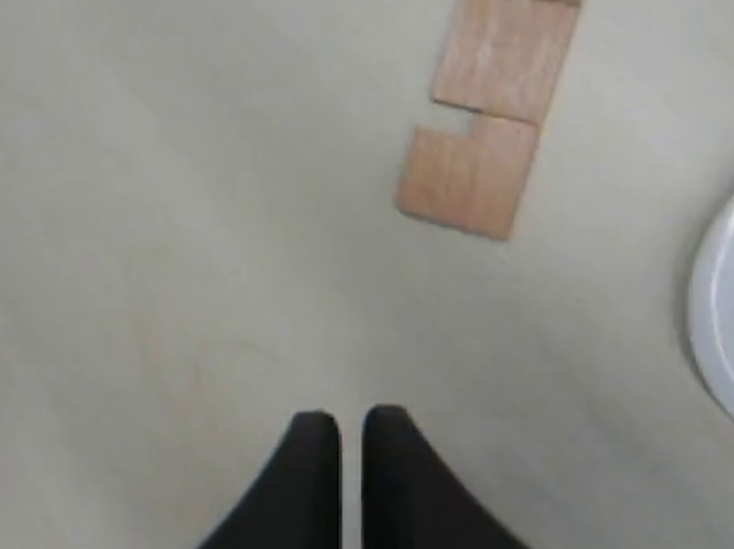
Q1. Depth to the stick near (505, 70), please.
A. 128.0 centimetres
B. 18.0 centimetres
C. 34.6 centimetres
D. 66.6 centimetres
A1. B

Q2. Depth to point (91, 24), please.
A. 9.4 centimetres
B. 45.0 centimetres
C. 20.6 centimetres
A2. C

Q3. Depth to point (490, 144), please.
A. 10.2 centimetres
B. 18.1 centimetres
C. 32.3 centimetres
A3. B

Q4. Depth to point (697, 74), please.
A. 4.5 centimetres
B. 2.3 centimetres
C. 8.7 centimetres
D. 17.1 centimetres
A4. D

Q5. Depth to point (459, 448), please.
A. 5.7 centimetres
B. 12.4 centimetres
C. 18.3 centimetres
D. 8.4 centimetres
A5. C

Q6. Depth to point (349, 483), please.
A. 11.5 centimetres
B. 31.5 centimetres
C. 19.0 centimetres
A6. C

